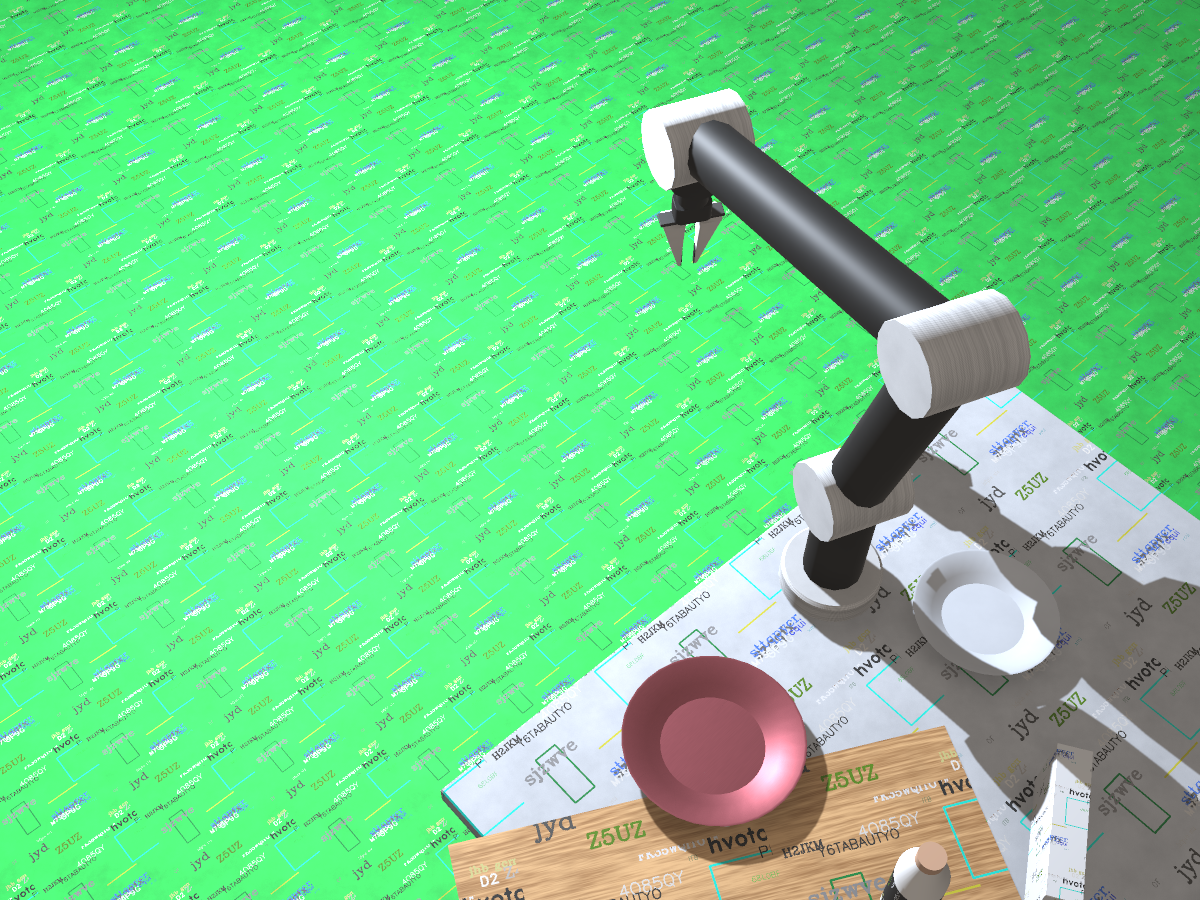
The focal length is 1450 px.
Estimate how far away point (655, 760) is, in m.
1.668
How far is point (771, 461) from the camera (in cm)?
300.4
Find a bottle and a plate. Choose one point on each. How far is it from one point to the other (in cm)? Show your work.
Bottle: pixel (919, 874), depth ≈ 146.4 cm
Plate: pixel (986, 612), depth ≈ 179.9 cm
Difference across the image ≈ 27.6 cm
Depth difference = 179.9 - 146.4 = 33.5 cm
Total distance = sqrt(difference across the image^2 + depth difference^2) = sqrt(27.6^2 + 33.5^2) = 43.4 cm
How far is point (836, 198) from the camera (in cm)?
348.5
